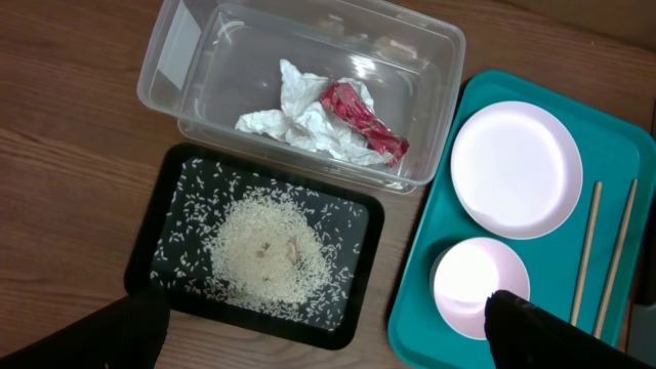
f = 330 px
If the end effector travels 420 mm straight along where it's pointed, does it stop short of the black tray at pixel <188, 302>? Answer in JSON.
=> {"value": false}
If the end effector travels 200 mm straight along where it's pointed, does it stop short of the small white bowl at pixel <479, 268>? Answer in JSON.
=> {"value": true}
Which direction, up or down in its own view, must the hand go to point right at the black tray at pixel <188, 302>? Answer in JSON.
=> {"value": "down"}
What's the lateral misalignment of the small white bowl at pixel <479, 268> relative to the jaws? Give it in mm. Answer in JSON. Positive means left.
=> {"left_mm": -202}
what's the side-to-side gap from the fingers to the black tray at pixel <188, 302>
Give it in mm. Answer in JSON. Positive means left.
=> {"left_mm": 173}
